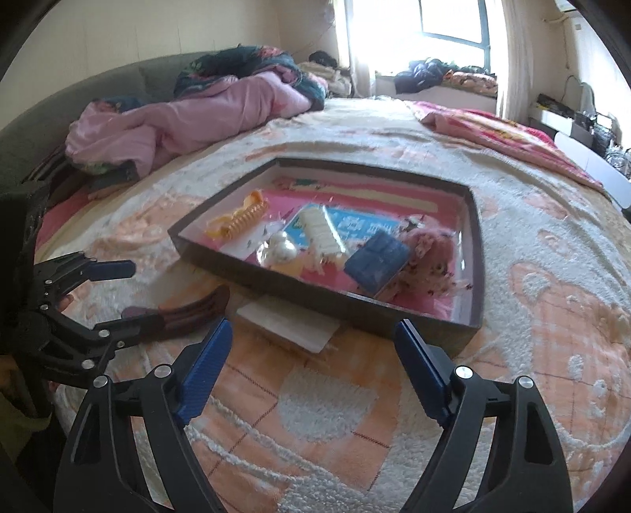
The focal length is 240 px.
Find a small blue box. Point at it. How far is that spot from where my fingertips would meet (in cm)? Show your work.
Where the fingertips would meet: pixel (314, 326), depth ≈ 12.9 cm
Small blue box: pixel (384, 255), depth ≈ 16.5 cm
Forward = object depth - fingertip depth = 16.5 - 12.9 = 3.6 cm
Right of the fingertips ≈ 4.9 cm
Down from the fingertips ≈ -3.9 cm
Distance = sqrt(forward^2 + right^2 + down^2) = sqrt(3.6^2 + 4.9^2 + (-3.9)^2) = 7.2 cm
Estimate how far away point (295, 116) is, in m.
0.933
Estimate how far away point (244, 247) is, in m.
0.237
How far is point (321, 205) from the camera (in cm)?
30.9
